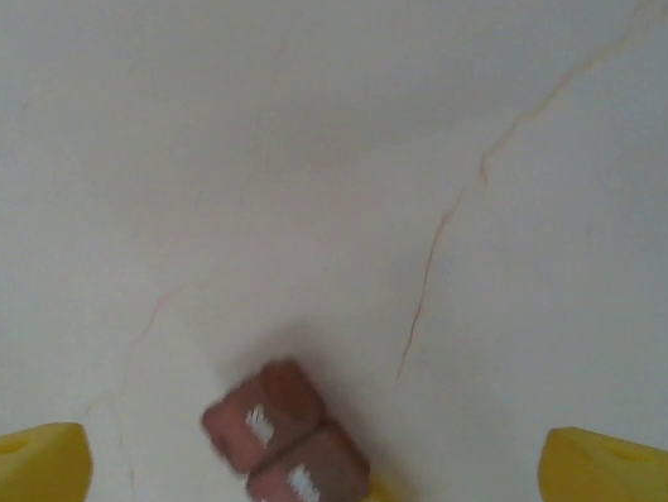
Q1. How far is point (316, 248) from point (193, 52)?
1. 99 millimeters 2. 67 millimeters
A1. 1

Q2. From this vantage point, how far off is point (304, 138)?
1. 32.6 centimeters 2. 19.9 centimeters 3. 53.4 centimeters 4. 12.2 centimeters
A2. 2

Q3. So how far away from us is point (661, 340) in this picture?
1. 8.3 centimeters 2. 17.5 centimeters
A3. 2

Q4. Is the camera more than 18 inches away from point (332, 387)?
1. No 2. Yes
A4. 1

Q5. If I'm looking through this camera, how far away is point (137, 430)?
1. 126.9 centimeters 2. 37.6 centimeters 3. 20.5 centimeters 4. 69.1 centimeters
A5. 3

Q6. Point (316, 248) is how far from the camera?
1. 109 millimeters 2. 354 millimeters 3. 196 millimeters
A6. 3

